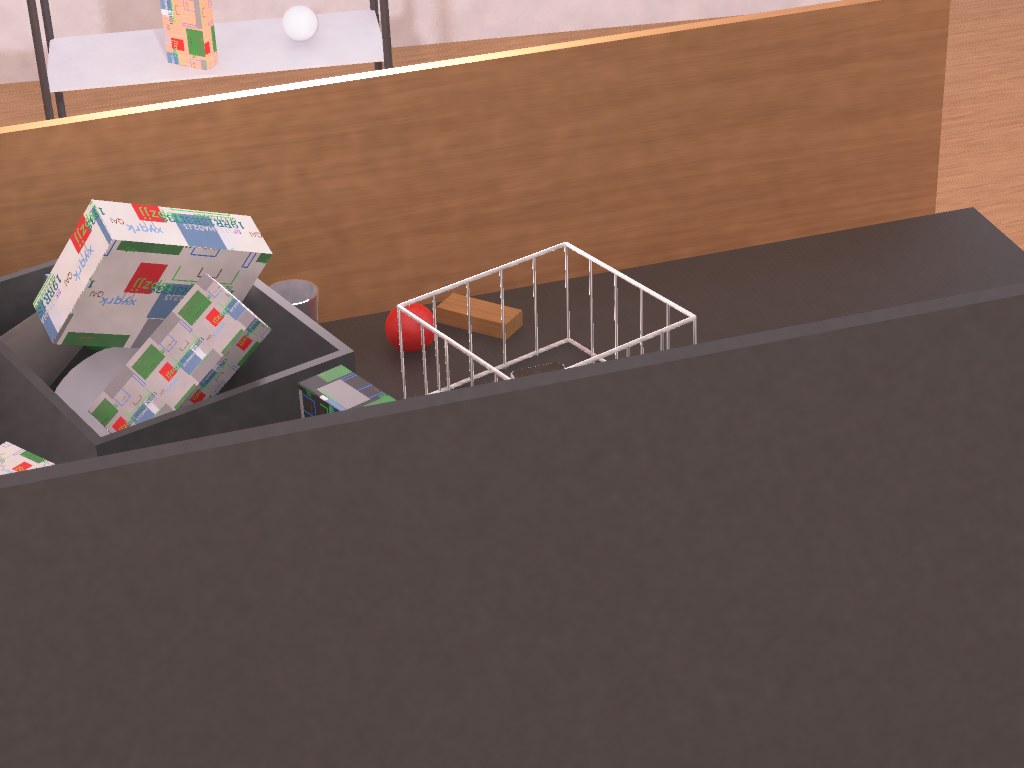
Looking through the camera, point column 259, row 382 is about 2.20 metres away.
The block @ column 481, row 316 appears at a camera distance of 2.72 metres.
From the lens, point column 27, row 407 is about 2.26 metres away.
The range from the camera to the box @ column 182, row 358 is 2.20 metres.
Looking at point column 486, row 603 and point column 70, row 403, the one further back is point column 70, row 403.
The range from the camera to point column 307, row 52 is 4.19 metres.
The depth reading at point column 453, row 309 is 2.73 metres.
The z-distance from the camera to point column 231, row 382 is 2.54 metres.
